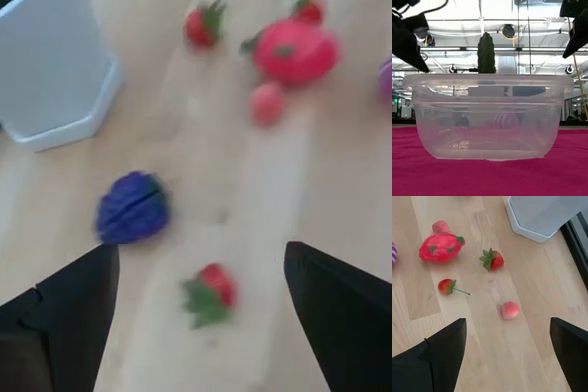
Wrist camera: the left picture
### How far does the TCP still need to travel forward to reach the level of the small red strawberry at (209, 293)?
Approximately 91 mm.

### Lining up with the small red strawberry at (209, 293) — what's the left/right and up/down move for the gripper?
12 mm right; 76 mm down.

